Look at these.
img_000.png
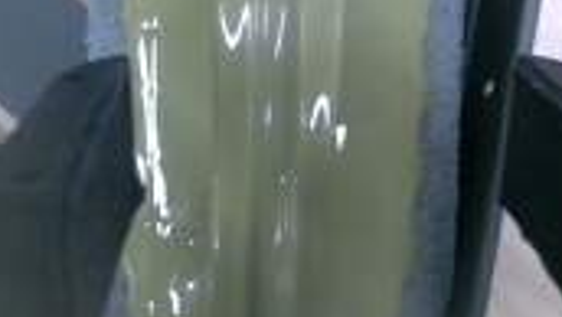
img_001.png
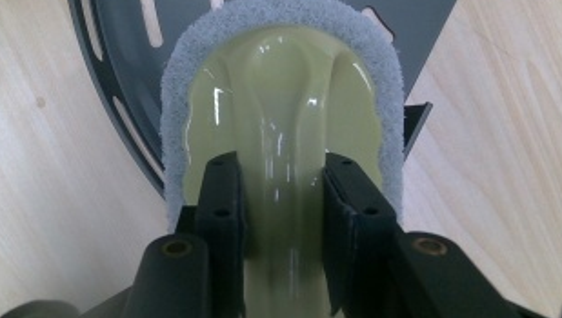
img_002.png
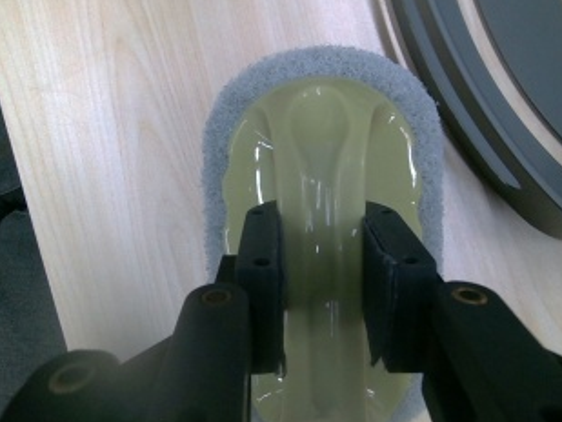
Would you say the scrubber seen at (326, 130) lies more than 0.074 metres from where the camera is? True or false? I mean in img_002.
true
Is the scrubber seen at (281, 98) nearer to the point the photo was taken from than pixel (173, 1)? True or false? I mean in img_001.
true
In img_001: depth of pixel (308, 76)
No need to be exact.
Measured from the camera, pixel (308, 76) is 0.09 metres away.
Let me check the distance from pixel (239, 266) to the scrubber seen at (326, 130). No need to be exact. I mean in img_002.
A string stretched from pixel (239, 266) to the scrubber seen at (326, 130) would measure 0.04 metres.
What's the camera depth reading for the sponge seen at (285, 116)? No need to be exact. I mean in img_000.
The depth at the sponge seen at (285, 116) is 0.10 metres.
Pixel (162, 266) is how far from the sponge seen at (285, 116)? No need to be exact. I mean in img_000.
Straight-line distance, the sponge seen at (285, 116) to pixel (162, 266): 0.04 metres.
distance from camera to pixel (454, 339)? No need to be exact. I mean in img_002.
Measured from the camera, pixel (454, 339) is 0.06 metres away.
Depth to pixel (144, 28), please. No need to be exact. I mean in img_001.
As far as I can tell, pixel (144, 28) is 0.23 metres from the camera.
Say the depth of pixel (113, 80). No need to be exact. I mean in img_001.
The distance from the camera to pixel (113, 80) comes out to 0.22 metres.
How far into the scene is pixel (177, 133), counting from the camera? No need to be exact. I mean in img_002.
The depth of pixel (177, 133) is 0.19 metres.
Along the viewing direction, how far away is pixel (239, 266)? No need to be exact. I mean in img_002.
The depth at pixel (239, 266) is 0.08 metres.
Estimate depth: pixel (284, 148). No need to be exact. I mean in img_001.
From the lens, pixel (284, 148) is about 0.09 metres away.
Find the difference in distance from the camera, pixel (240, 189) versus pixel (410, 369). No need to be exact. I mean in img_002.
The depth of pixel (240, 189) minus the depth of pixel (410, 369) comes out to 0.03 metres.
